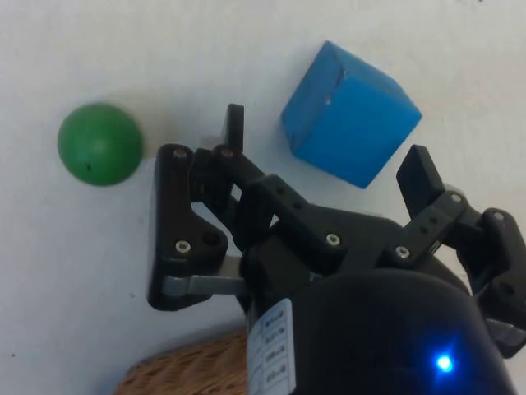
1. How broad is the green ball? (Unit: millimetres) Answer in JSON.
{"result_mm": 42}
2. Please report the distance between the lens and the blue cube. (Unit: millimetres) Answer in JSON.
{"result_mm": 240}
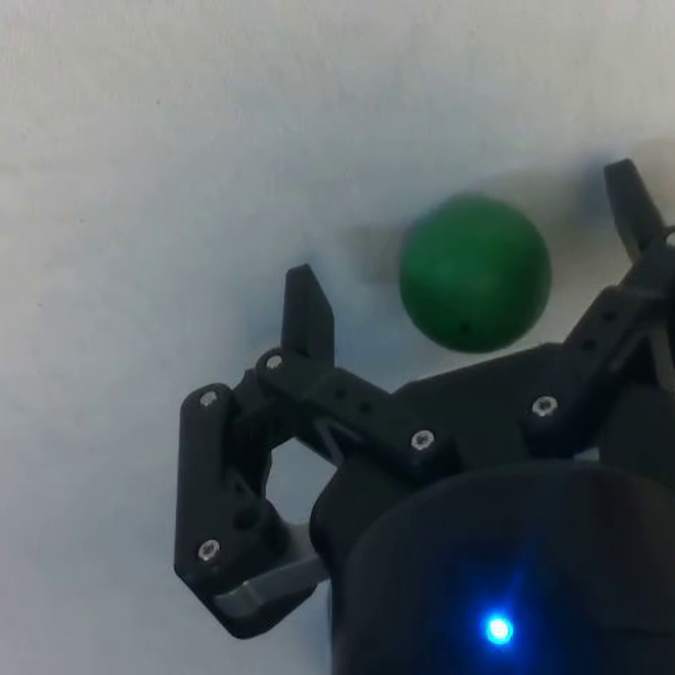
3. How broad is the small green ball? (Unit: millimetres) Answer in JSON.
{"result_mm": 42}
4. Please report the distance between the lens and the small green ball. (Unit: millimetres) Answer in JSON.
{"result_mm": 223}
